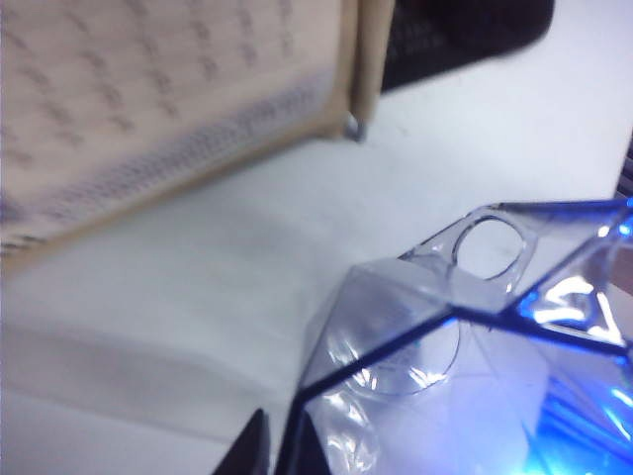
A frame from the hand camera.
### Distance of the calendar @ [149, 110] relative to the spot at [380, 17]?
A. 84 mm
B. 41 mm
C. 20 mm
A

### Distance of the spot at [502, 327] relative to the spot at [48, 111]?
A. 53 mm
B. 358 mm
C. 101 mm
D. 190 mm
D

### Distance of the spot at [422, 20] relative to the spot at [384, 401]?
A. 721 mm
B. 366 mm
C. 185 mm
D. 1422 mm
C

